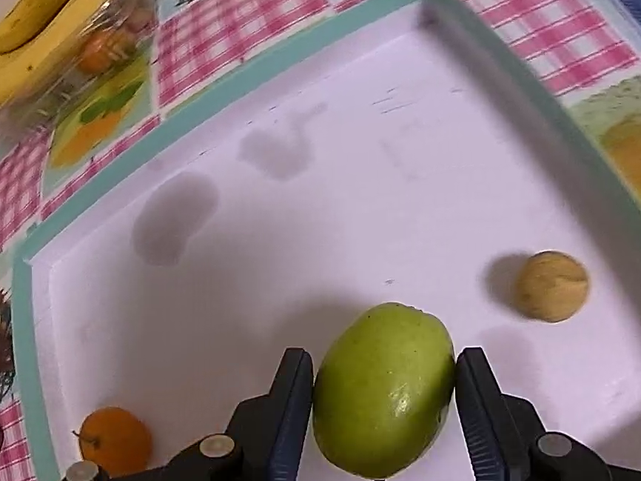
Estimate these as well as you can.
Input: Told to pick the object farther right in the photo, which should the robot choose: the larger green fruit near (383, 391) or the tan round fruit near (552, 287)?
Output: The tan round fruit.
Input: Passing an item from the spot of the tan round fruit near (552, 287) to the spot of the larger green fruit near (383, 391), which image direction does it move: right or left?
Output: Left.
